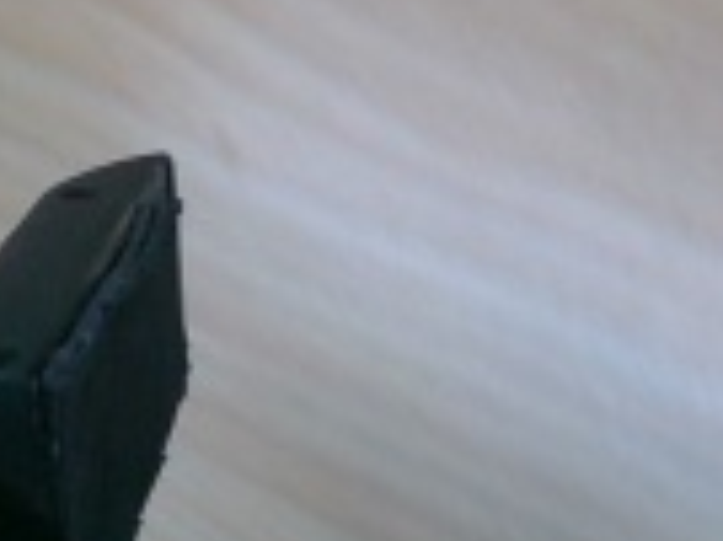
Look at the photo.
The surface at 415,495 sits 182 millimeters from the camera.
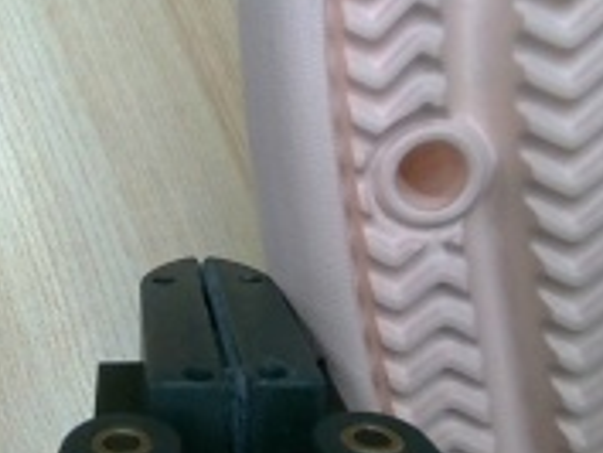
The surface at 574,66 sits 114 millimeters from the camera.
